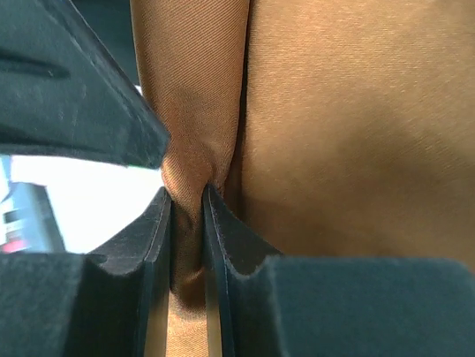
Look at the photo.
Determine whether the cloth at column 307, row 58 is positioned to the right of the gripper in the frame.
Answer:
yes
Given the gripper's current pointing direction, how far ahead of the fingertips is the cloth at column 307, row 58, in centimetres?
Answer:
0.5 centimetres
